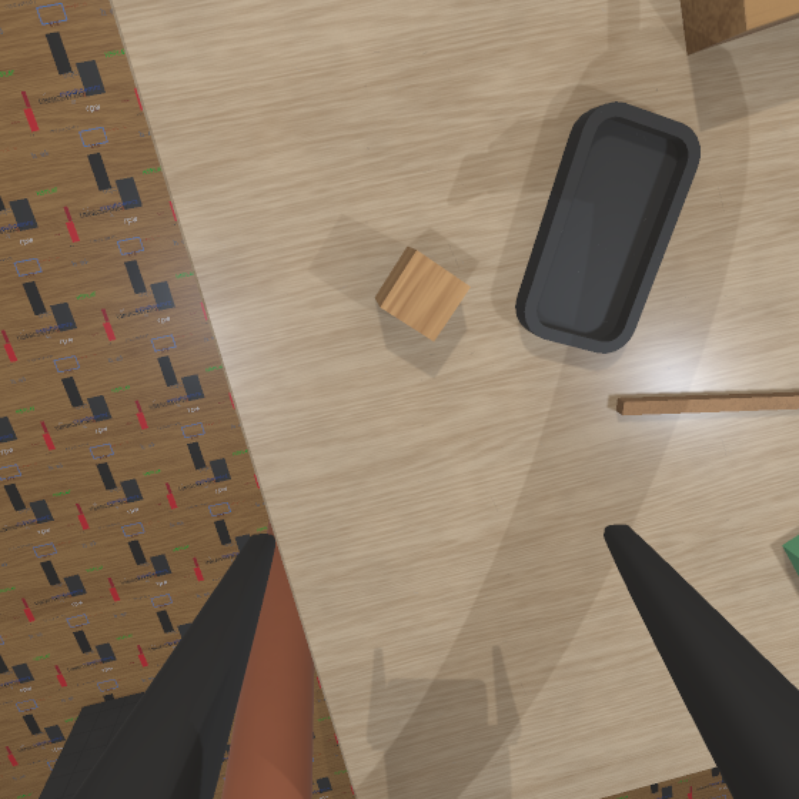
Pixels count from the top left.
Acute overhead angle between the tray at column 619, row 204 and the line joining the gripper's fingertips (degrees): 74 deg
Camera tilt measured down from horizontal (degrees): 71 deg
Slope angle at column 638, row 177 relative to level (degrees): 0 deg
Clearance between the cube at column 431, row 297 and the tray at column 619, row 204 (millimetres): 42 millimeters
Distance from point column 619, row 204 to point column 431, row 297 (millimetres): 136 millimeters
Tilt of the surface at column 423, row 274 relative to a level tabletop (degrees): 0 deg
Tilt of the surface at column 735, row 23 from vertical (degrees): 0 deg
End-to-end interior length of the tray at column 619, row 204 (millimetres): 126 millimeters
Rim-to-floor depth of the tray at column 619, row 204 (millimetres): 11 millimeters
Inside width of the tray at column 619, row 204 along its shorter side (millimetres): 61 millimeters
